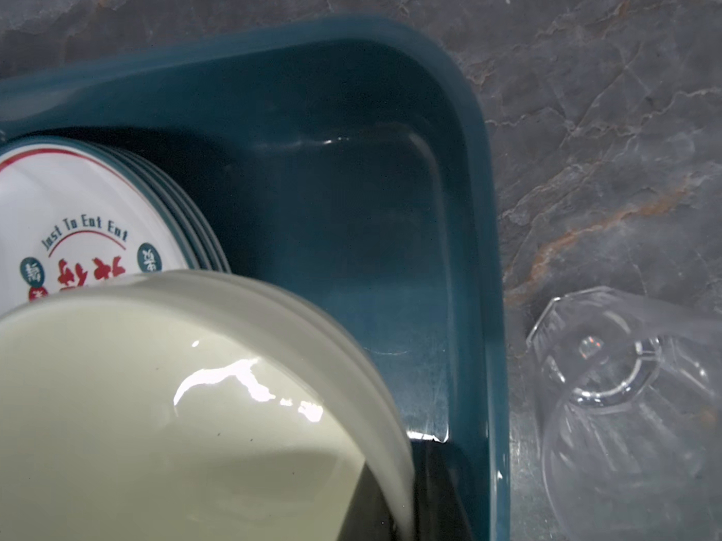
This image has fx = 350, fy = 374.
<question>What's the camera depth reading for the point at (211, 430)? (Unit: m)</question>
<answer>about 0.123 metres</answer>
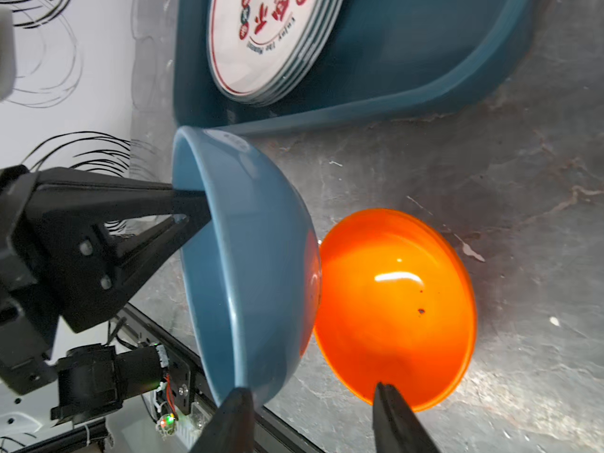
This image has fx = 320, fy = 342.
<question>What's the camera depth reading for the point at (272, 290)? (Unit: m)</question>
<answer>about 0.109 metres</answer>
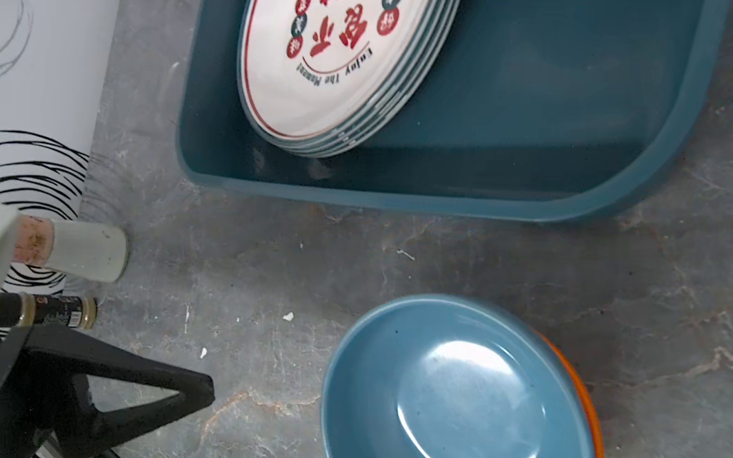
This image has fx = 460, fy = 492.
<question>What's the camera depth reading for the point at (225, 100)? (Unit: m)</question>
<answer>about 0.405 metres</answer>
